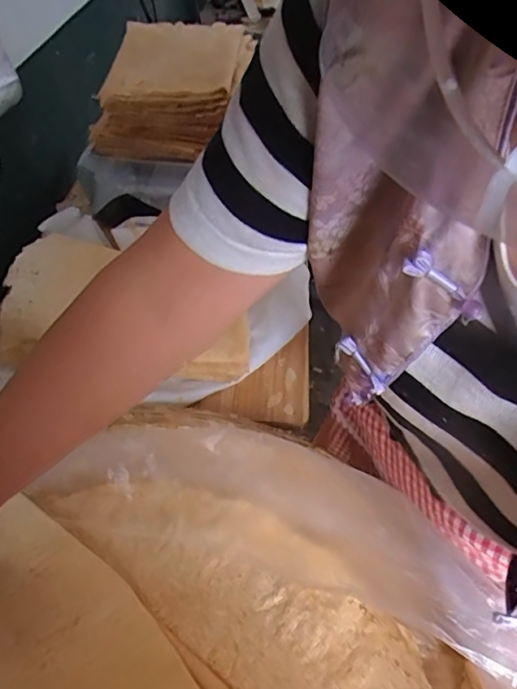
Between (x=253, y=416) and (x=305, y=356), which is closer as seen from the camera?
(x=253, y=416)

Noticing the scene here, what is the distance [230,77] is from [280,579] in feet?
2.199

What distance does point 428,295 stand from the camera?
0.254m

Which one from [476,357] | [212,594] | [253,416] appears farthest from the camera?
[253,416]

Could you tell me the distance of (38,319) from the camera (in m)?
0.594

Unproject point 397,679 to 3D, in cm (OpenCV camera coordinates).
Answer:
(12.1, 29.1, 43.4)

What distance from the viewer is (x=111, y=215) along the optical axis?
0.826 m

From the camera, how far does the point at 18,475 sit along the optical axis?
345 mm

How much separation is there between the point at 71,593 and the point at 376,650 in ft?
0.901

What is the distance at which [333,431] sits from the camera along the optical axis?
2.410 feet

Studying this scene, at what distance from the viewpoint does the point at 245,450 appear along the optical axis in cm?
51.0

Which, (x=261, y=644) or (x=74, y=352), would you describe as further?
(x=261, y=644)

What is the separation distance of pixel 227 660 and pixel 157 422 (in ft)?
0.807

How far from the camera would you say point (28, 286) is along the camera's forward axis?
593 millimetres

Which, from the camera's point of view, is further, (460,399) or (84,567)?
(84,567)

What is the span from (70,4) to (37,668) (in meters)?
1.183

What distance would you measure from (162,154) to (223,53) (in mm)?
201

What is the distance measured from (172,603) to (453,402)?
0.357 meters

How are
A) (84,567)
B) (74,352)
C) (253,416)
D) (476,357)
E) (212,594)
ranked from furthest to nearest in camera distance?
(253,416), (212,594), (84,567), (74,352), (476,357)

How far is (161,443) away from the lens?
56.8 centimetres

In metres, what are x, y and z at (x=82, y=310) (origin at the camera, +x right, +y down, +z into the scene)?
(-0.125, -0.024, 0.355)

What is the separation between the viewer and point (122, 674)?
402mm

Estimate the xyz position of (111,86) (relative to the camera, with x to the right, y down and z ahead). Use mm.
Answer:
(-208, -366, 710)
